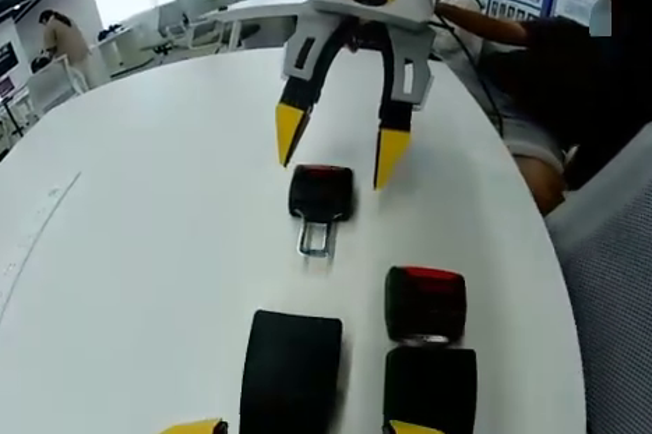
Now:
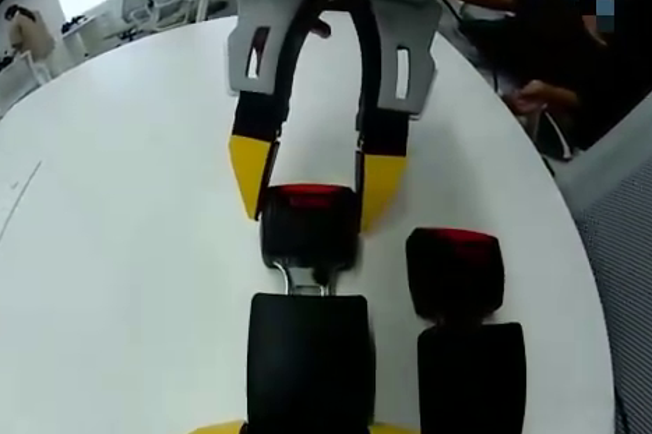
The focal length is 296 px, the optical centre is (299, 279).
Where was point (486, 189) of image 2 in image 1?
[474, 232]
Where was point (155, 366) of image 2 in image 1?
[174, 359]
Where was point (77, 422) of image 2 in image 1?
[100, 399]
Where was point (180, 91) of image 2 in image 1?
[212, 121]
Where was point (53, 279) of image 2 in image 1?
[91, 279]
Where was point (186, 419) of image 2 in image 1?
[193, 403]
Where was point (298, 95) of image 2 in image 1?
[315, 136]
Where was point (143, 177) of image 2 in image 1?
[175, 201]
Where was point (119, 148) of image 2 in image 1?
[155, 170]
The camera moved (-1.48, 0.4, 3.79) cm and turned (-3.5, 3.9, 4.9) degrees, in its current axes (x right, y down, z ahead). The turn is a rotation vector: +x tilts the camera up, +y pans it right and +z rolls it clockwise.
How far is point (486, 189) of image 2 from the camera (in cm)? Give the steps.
In image 1: (474, 232)
Lens distortion: too large to triangulate
Estimated depth ≈ 18.9 cm
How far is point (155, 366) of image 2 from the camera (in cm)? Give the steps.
In image 1: (174, 359)
Lens distortion: too large to triangulate
Estimated depth ≈ 14.4 cm
